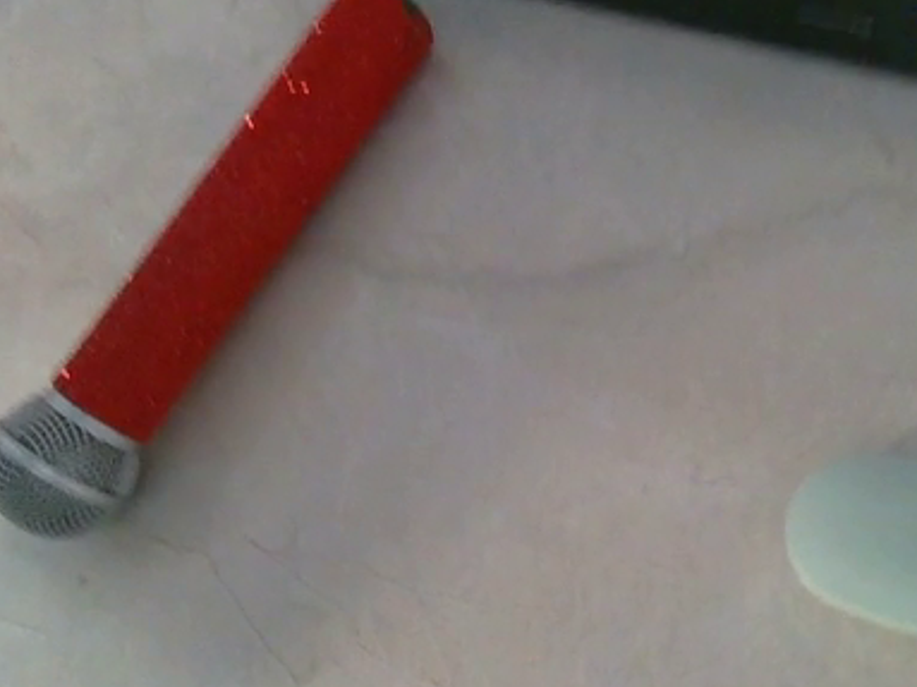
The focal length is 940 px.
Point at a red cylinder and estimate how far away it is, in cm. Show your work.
Position in the image: (298, 140)
Edges: (204, 175), (294, 240)
Apparent size = √((294 - 204)² + (240 - 175)²) = 111 px
Physical size ≈ 3.7 cm
Distance from the camera = focal length · physical size / apparent size = 940 · 3.7 / 111 = 31.3 cm
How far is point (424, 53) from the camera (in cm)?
35.1
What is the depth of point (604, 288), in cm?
30.5
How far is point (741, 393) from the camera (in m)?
0.278
